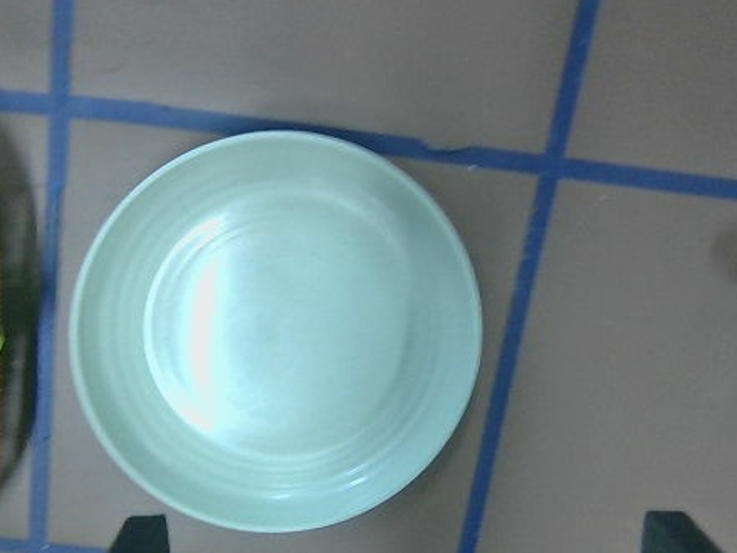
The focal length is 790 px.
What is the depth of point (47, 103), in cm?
37.0
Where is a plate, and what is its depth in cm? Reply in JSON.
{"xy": [276, 326], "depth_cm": 39.4}
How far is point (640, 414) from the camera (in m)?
0.417
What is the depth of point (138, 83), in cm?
36.8
